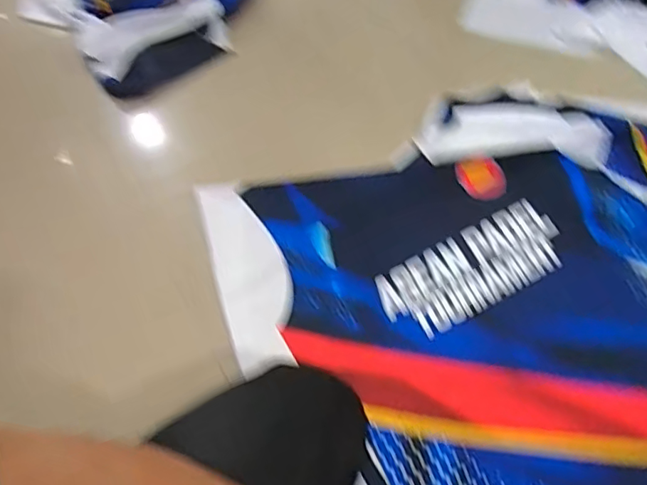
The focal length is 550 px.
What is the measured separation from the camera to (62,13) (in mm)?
1092

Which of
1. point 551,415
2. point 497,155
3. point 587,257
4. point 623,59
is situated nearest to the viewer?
point 551,415

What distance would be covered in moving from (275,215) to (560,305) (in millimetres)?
411

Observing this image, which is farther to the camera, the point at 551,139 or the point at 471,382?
the point at 551,139

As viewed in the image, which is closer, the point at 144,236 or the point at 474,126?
the point at 474,126

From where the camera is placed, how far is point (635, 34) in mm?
1029

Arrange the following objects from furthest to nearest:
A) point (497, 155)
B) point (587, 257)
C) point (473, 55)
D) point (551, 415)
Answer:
point (473, 55) → point (497, 155) → point (587, 257) → point (551, 415)

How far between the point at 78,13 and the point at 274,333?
80.4 cm

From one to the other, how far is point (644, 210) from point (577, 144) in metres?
0.134

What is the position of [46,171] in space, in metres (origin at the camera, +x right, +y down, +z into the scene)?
(-0.525, -0.135, 1.044)

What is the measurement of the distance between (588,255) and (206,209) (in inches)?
21.47

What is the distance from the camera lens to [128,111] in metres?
0.997

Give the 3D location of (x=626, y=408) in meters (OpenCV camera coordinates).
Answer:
(0.355, 0.194, 0.652)

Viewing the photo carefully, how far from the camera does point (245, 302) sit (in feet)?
2.367

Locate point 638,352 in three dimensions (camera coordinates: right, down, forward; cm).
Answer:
(38.7, 13.5, 67.9)

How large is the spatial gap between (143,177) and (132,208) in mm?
66

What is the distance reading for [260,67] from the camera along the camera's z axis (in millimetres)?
1099

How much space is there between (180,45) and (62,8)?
26.5 cm

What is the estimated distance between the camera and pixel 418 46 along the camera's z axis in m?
1.203

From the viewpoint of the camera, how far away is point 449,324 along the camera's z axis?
2.347 ft

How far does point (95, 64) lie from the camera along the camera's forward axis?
0.984 meters

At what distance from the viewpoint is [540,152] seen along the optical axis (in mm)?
823

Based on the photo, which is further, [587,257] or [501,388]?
[587,257]
